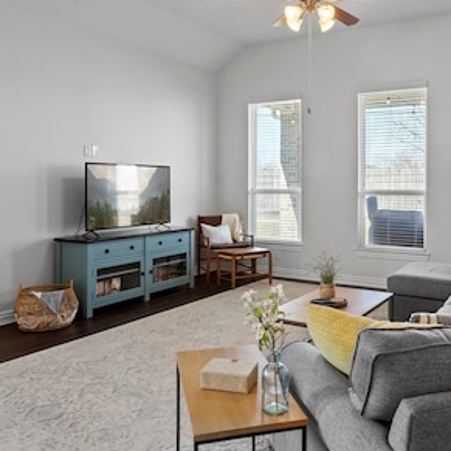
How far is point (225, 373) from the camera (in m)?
1.818
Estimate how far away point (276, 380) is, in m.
1.649
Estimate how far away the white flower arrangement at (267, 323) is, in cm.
174.6
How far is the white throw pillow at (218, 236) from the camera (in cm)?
630.5
